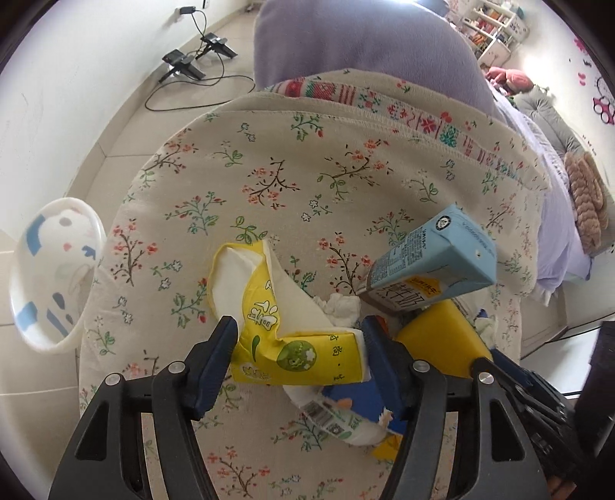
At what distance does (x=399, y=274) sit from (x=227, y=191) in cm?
17.3

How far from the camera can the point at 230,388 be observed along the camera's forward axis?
0.163m

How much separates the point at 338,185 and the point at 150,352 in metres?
0.238

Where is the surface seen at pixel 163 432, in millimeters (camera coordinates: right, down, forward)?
(-37, 47, 43)

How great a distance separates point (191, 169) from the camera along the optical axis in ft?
0.702

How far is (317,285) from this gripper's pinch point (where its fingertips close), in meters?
0.083

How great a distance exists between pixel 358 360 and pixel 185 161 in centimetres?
24.1

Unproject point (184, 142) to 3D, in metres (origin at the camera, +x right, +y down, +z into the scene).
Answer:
(-0.130, -0.130, 0.217)

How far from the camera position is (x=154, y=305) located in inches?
6.60

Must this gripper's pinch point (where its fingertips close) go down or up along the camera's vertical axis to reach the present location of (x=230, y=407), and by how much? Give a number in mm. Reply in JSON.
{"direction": "down", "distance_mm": 84}

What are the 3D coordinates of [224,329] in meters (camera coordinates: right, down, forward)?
(-0.034, 0.031, 0.098)

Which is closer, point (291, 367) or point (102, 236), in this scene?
point (291, 367)

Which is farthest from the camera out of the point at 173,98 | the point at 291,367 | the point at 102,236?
the point at 173,98

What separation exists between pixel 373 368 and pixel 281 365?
0.040 metres

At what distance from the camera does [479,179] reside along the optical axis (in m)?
0.183

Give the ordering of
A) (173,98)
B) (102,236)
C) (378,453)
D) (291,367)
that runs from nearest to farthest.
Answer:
1. (291,367)
2. (378,453)
3. (102,236)
4. (173,98)

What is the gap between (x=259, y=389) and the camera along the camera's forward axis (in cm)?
16.9

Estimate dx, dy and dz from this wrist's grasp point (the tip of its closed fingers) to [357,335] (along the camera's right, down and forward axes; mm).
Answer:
(26, 0, -29)

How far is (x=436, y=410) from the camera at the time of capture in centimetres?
5.0

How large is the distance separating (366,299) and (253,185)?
15.7 cm

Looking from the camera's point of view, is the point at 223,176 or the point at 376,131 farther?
the point at 223,176

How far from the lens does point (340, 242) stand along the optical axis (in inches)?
9.11

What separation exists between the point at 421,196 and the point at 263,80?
0.201m

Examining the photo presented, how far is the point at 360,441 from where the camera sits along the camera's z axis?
147 mm

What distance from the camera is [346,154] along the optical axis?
19.6cm

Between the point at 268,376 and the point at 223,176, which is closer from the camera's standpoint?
the point at 268,376

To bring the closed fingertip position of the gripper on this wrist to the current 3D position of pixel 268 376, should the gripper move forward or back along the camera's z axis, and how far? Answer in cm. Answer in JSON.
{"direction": "back", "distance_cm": 2.9}
